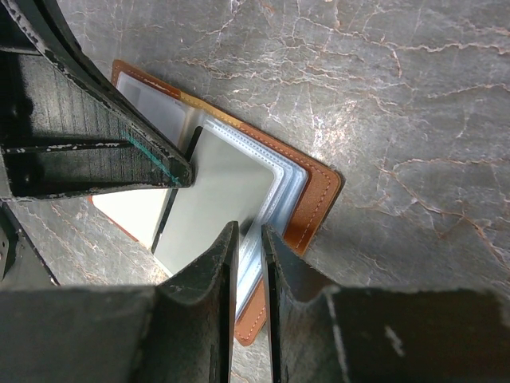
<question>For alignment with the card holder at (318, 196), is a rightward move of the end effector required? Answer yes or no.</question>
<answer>Yes</answer>
